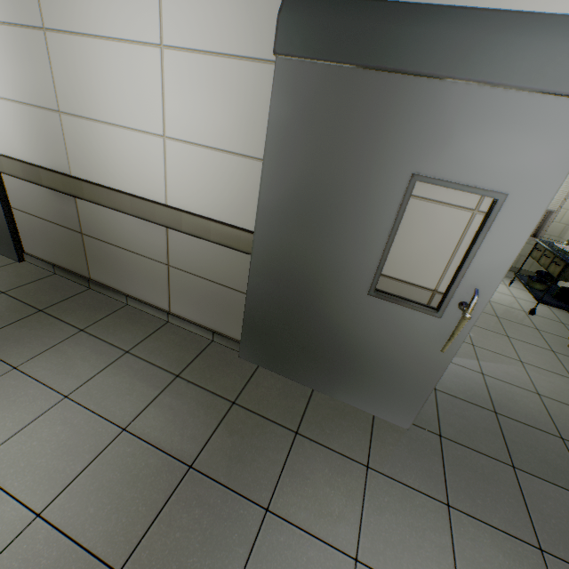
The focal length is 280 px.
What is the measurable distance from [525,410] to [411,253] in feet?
6.88

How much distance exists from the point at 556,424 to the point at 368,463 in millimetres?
1895

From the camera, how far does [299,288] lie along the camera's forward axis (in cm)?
199

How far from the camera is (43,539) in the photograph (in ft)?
4.31

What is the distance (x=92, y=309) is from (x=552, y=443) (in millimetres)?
4129

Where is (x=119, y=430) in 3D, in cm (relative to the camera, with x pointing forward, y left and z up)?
(179, 104, -92)

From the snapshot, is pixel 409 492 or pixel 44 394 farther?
pixel 44 394

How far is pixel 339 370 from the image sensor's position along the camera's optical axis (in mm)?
2154

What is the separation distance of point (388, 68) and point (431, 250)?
94 centimetres

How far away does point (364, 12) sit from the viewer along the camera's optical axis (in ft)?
4.13

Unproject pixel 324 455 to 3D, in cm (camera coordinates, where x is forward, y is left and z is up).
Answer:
(188, -27, -113)

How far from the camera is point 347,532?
60.4 inches

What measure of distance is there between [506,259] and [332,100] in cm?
121

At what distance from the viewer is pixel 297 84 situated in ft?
4.88

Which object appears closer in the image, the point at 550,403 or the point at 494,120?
the point at 494,120

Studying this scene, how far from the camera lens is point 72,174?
2.44 metres

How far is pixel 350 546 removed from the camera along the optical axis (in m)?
1.49

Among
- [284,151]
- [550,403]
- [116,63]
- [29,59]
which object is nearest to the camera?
[284,151]

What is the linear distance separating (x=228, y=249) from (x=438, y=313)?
150 centimetres

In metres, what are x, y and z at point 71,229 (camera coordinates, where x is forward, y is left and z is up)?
(2.74, 2.05, 0.53)

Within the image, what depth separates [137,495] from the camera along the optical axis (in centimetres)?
152

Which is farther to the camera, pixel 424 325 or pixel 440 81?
pixel 424 325

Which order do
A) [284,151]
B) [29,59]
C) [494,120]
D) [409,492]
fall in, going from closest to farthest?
1. [494,120]
2. [284,151]
3. [409,492]
4. [29,59]
